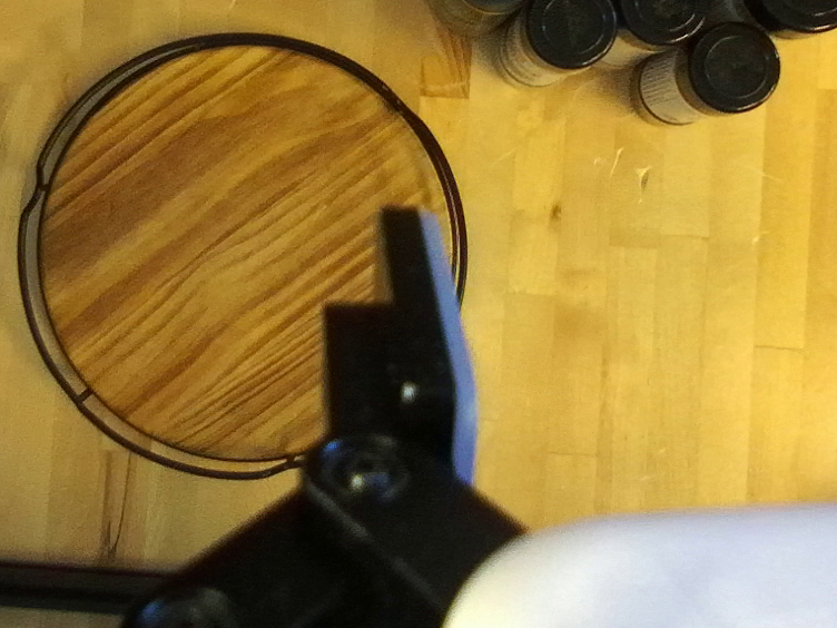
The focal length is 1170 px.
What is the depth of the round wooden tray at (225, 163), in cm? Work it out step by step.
Physical size ≈ 24.5 cm
Opposite edges: (75, 401), (376, 78)
Size in pixels = √((376 − 75)² + (401 − 78)²) = 442 px
Distance from the camera = focal length × physical size / size in pixels = 1170 × 24.5 / 442 = 64.9 cm
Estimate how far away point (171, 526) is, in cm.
66.8
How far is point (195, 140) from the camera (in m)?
0.65
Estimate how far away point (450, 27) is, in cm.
66.8
